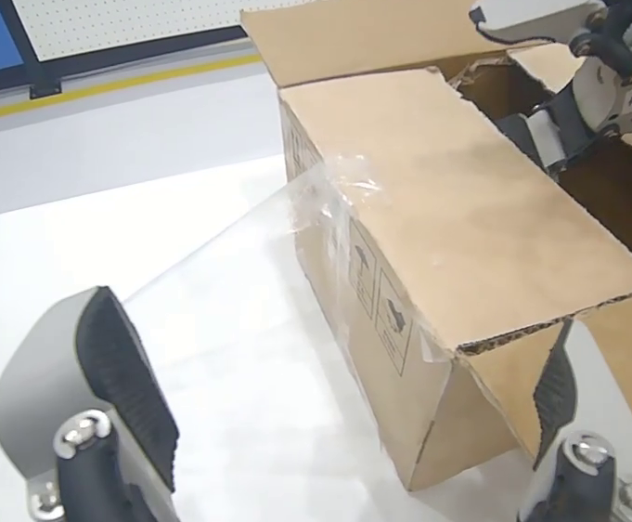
point (x=555, y=429) distance from viewpoint: 9 cm
point (x=159, y=440) or point (x=356, y=110) in front: point (x=159, y=440)
camera proximity point (x=236, y=390) vs point (x=173, y=143): point (x=236, y=390)
